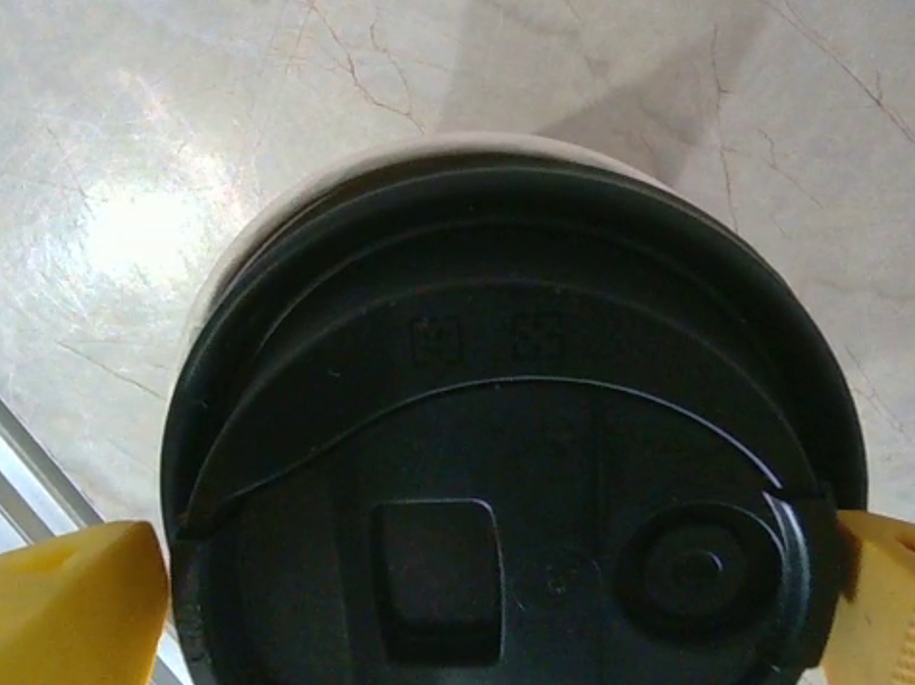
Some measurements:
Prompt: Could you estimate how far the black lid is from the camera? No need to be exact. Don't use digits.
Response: Three inches

